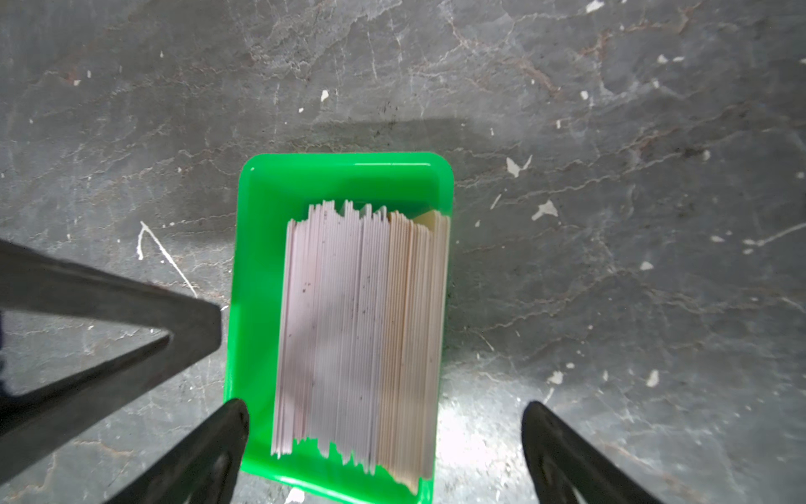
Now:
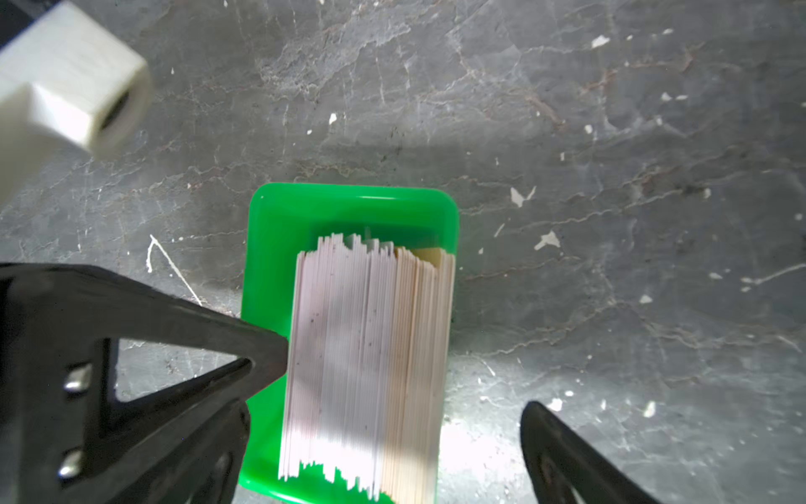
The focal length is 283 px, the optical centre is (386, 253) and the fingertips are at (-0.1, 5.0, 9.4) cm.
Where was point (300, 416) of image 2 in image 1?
[293, 390]
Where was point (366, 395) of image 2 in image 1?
[360, 365]
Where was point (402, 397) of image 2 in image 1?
[397, 364]
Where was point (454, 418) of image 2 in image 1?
[452, 396]
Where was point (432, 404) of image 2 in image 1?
[428, 370]
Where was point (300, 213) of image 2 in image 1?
[292, 188]
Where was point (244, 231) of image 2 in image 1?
[235, 212]
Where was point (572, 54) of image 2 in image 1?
[566, 20]
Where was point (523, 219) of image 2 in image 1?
[519, 189]
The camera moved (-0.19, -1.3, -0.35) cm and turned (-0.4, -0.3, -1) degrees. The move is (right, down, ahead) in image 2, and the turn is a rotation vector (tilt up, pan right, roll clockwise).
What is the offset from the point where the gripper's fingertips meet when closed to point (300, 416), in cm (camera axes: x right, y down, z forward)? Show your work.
In image 1: (293, 390)
Lens distortion: small
Corrected for the turn = (293, 390) rotated by (0.4, 0.3, 1) degrees = (293, 386)
Shift in y = 386 − 416 = -30 px
Pixels from centre = 386 − 253 = 133 px
Depth = (focal length × move down − pixels from centre × move ahead) ÷ shift = (283 × (-1.3) − 133 × (-0.35)) ÷ (-30) = (-367.9 − (-46.55)) ÷ (-30) = -321.35 ÷ (-30) = 10.7 cm
Right of the camera ≈ -3.2 cm
Down from the camera ≈ 5.8 cm
Offset = (right, down, depth) − fingertips = (-3.2, 5.8, 10.7) − (-0.1, 5.0, 9.4) = (-3.1, 0.8, 1.3) cm
Between the fingers? maybe
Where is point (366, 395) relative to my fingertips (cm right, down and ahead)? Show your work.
In image 1: (360, 365)
Lens distortion: small
Corrected for the turn = (360, 365) rotated by (0.4, 0.3, 1) degrees = (360, 362)
Shift in y = 362 − 395 = -33 px
Pixels from centre = 362 − 253 = 109 px
Depth = (focal length × move down − pixels from centre × move ahead) ÷ shift = (283 × (-1.3) − 109 × (-0.35)) ÷ (-33) = (-367.9 − (-38.15)) ÷ (-33) = -329.75 ÷ (-33) = 10.0 cm
Right of the camera ≈ -0.7 cm
Down from the camera ≈ 4.7 cm
Offset = (right, down, depth) − fingertips = (-0.7, 4.7, 10.0) − (-0.1, 5.0, 9.4) = (-0.6, -0.3, 0.6) cm
Between the fingers? maybe
